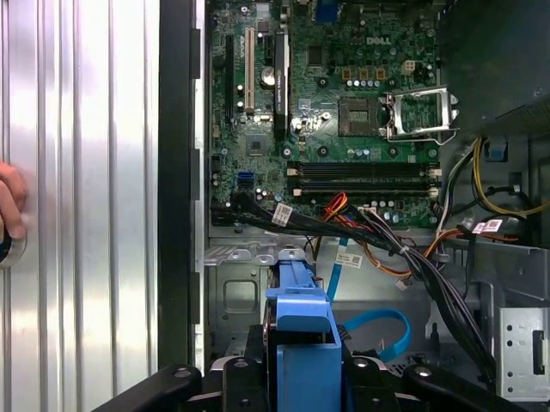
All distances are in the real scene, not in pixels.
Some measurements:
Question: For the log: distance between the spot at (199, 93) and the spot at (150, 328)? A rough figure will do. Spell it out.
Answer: Twenty-eight centimetres

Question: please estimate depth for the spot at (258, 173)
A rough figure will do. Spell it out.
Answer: Thirty-seven centimetres

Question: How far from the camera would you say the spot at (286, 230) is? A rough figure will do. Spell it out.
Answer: Thirty centimetres

